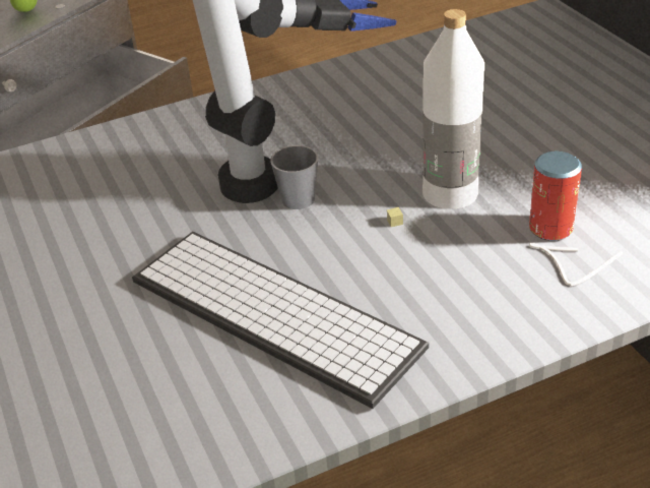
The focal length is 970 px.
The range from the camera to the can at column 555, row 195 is 1.4 m.
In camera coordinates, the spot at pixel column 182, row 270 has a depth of 1.4 m.
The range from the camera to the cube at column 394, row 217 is 1.5 m.
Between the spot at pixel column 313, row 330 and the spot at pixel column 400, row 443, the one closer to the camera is the spot at pixel column 313, row 330.
